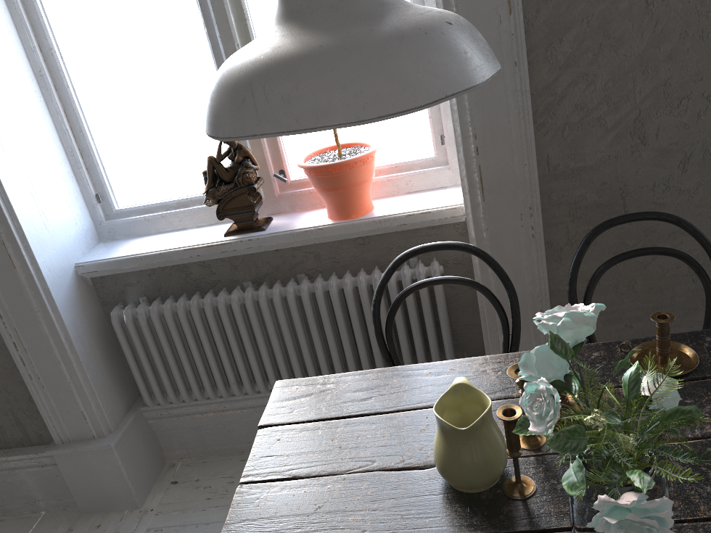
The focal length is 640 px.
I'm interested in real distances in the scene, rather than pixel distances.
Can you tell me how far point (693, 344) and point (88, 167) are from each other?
2020mm

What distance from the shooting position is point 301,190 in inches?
89.3

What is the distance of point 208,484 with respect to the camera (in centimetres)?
244

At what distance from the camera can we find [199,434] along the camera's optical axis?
256 cm

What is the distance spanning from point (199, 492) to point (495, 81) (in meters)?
1.79

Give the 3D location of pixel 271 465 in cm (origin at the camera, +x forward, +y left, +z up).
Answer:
(133, 17, -41)

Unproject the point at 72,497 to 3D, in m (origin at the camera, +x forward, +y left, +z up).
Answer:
(2.47, 1.07, -0.87)

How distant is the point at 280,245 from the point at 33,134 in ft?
2.87

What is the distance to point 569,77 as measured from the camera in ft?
5.45

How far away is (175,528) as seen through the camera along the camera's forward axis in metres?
2.27

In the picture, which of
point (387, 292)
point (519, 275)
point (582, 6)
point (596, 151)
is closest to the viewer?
point (582, 6)

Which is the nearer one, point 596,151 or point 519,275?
point 596,151

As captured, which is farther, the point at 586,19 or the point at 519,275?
the point at 519,275

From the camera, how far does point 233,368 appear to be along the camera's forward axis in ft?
7.71

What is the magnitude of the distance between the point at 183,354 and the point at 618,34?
5.60ft

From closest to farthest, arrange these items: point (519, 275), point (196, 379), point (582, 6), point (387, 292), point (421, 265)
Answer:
point (582, 6) < point (519, 275) < point (421, 265) < point (387, 292) < point (196, 379)

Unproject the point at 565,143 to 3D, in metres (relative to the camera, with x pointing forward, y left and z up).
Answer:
(1.73, -0.57, 0.34)

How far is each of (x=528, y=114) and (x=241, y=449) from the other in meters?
1.69

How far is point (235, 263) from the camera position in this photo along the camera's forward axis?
2.24m

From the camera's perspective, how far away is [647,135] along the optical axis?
1697mm

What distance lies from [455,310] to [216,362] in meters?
0.87

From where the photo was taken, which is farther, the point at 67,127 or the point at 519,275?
the point at 67,127

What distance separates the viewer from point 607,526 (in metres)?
0.74
